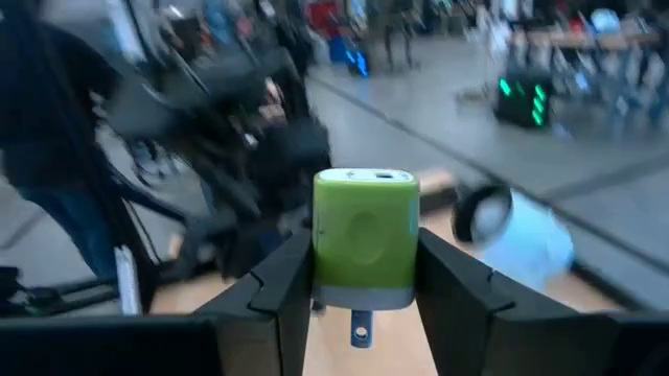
Operator: the small green block at (x=367, y=238) further than 0.6 ft from cam
A) Yes
B) No
Robot: B
Operator: Please tell me whether the point at (x=613, y=77) or the point at (x=620, y=215) is farther from the camera.
A) the point at (x=620, y=215)
B) the point at (x=613, y=77)
Robot: B
Operator: Could you check if the point at (x=175, y=63) is closer to the camera than 2 ft?
A) No
B) Yes
Robot: B
Operator: How far is the small green block at (x=367, y=238) located from the point at (x=342, y=345)?
A) 1.5 ft
B) 0.9 ft
Robot: A
